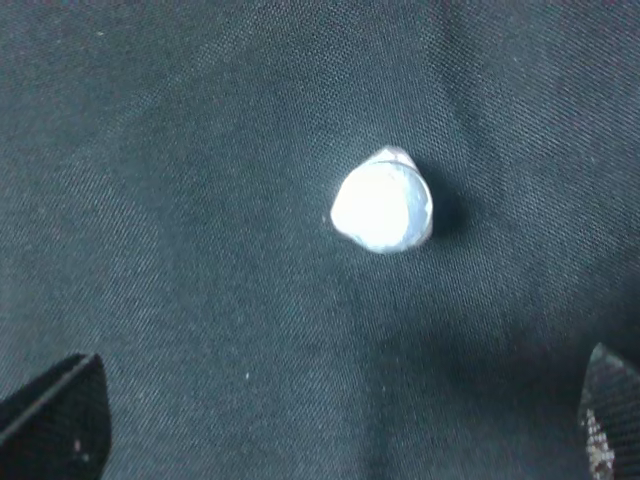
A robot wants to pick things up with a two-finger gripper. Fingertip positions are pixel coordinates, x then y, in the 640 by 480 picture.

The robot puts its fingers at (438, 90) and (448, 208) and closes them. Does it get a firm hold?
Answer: No

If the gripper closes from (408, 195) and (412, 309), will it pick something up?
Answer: No

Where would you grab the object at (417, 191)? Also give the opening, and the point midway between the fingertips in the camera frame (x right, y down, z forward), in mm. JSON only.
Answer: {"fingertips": [[323, 242], [444, 168]], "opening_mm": 55, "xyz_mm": [25, -12, 238]}

